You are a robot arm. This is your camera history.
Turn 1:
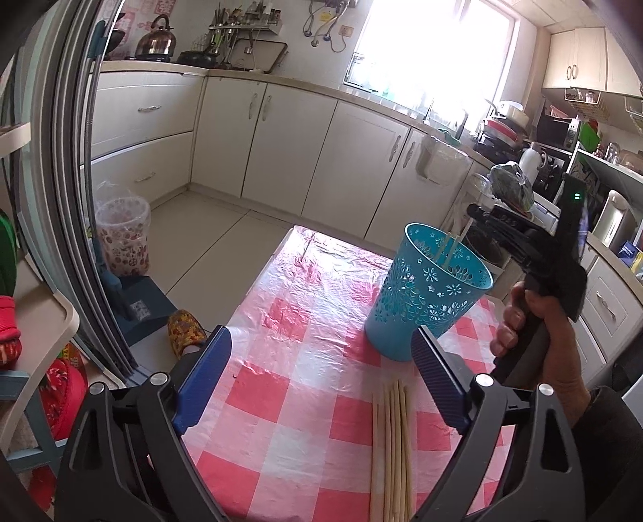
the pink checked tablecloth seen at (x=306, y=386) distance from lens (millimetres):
252
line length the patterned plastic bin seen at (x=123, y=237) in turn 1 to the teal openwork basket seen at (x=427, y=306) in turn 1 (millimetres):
851
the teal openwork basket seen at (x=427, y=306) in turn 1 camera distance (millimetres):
254
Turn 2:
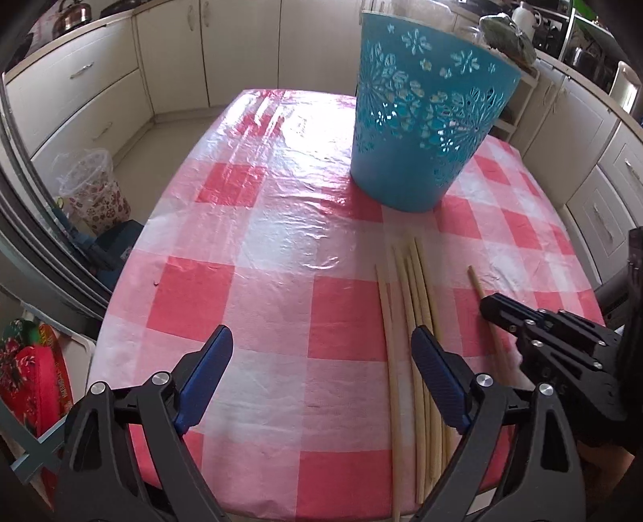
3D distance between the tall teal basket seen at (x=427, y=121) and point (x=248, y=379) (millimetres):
196
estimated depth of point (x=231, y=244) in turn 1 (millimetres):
1123
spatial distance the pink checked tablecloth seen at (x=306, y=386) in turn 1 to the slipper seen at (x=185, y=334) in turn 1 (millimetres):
496
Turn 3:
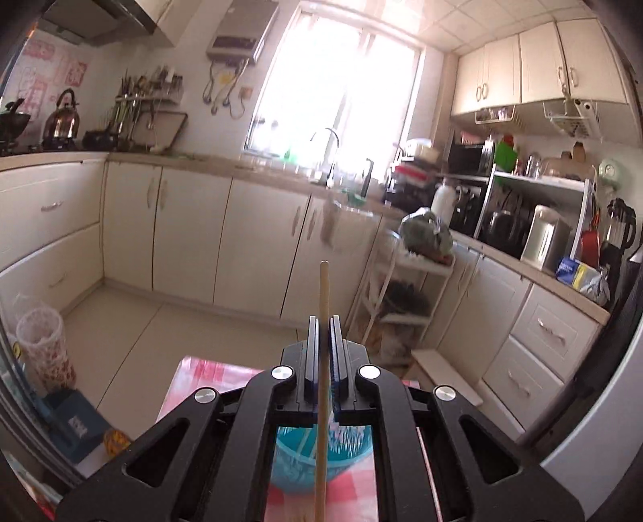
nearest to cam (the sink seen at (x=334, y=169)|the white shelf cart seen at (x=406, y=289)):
white shelf cart
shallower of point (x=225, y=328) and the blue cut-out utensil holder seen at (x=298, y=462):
blue cut-out utensil holder seen at (x=298, y=462)
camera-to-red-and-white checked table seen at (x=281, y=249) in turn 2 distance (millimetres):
179
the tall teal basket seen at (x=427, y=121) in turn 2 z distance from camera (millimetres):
133
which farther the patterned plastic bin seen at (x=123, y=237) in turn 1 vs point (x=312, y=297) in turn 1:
patterned plastic bin seen at (x=123, y=237) in turn 1
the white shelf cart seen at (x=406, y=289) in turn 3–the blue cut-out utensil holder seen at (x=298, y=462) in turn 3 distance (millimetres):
1158
